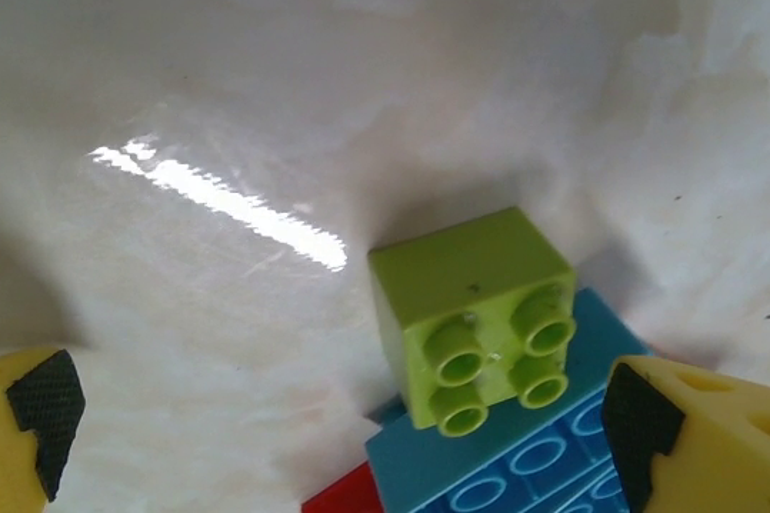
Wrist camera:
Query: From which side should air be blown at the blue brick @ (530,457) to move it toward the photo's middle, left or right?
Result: Right.
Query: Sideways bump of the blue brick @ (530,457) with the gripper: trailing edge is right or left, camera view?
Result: Left.
